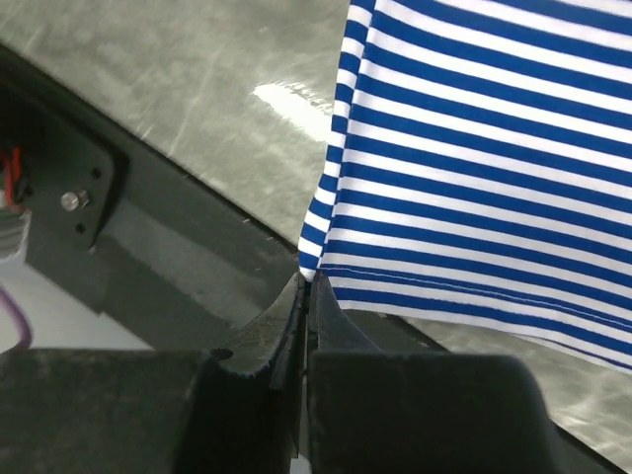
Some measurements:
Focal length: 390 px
Query: The surface at <219, 219> and the surface at <285, 25>: which of them is farther from the lens?
Result: the surface at <219, 219>
Query: Find the distance between the surface at <520, 121> and the surface at <393, 30>. Roughly is fine.
Result: 0.06 m
Query: How far is it from the surface at <294, 311> over to the surface at <312, 291>? Roughly is fine.
Result: 0.02 m
Query: What's the camera's distance to the surface at <553, 208>? Roughly is fine.
Result: 0.16 m
Query: Need depth of the surface at <393, 30> from the camera. Roughly is fine.
Result: 0.15 m
Query: The surface at <294, 311> closer than 0.16 m to the lens?
Result: yes
Query: Depth to the surface at <312, 291>, please. Roughly is fine.
Result: 0.12 m
